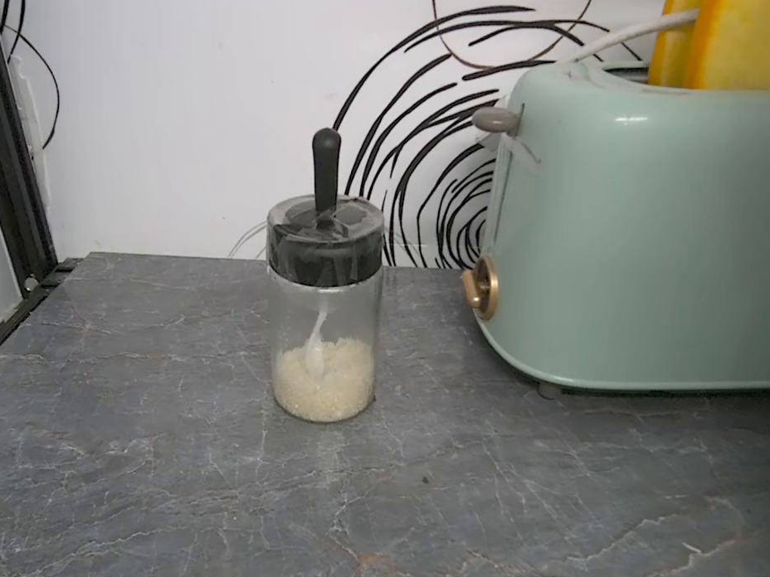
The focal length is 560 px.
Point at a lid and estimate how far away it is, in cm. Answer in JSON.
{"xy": [324, 230], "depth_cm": 27.6}
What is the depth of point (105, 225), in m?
0.534
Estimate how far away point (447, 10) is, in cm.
42.9
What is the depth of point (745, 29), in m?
0.267
